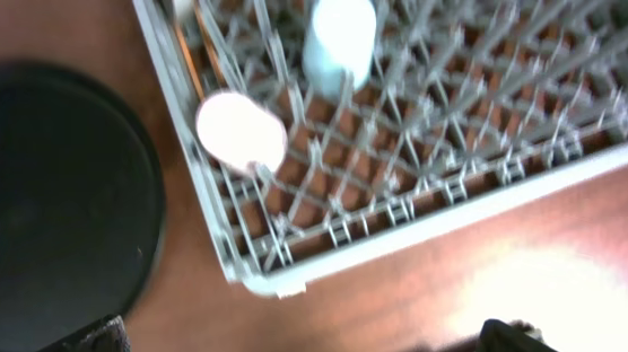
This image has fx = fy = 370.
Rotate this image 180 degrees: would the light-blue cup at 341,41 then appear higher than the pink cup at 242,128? no
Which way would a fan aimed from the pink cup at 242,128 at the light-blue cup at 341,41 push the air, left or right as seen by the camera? right
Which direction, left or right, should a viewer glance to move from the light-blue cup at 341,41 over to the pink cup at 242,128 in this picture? left
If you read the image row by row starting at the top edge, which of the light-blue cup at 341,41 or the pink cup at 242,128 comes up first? the light-blue cup
